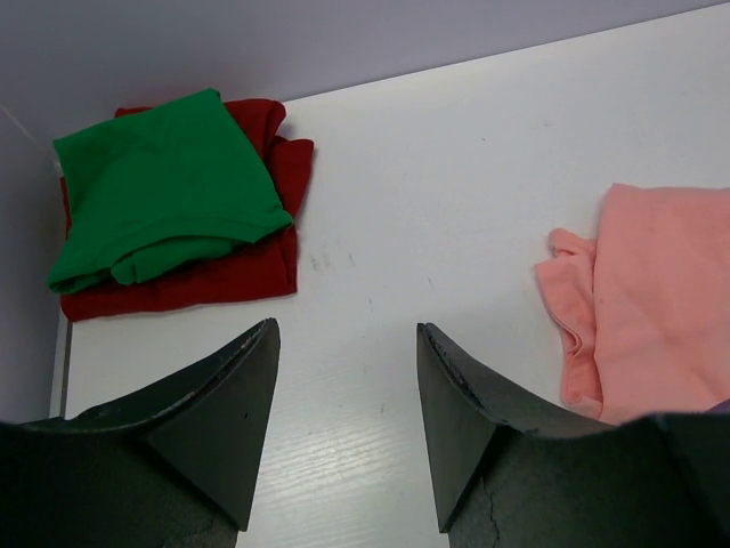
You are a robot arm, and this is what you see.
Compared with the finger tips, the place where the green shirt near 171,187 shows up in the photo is higher.
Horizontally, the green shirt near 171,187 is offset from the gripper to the left.
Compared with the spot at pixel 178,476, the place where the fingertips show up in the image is higher.
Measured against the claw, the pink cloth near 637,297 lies right.
